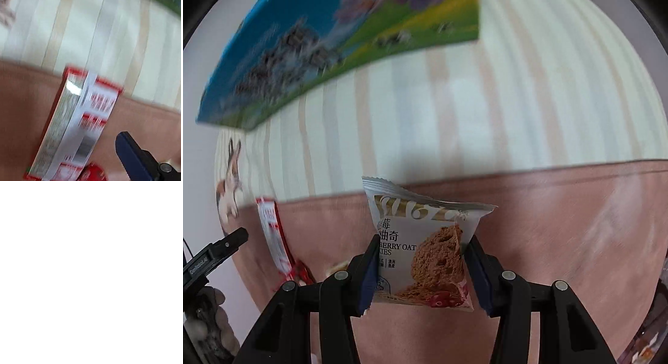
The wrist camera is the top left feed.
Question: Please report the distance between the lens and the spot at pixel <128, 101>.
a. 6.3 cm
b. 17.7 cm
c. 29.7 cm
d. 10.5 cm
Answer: b. 17.7 cm

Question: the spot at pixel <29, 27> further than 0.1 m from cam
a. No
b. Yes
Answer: b. Yes

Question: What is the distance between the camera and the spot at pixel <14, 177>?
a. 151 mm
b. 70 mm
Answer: a. 151 mm

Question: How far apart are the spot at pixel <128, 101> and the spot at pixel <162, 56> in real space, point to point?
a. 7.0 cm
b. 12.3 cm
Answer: a. 7.0 cm

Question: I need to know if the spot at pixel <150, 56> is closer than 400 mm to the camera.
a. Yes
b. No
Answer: a. Yes

